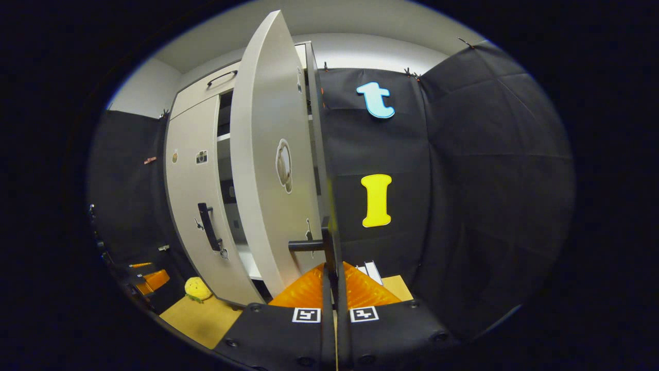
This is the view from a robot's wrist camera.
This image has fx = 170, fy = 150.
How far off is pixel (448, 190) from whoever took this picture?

About 39.5 centimeters from the camera.

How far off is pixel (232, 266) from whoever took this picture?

About 18.9 centimeters from the camera.

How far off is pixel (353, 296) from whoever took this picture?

About 7.9 centimeters from the camera.

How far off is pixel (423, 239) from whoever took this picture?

About 46.6 centimeters from the camera.

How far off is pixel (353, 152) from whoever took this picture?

About 41.3 centimeters from the camera.

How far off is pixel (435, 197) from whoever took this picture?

About 43.0 centimeters from the camera.

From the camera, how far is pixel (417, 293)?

Close to 46.6 centimeters.

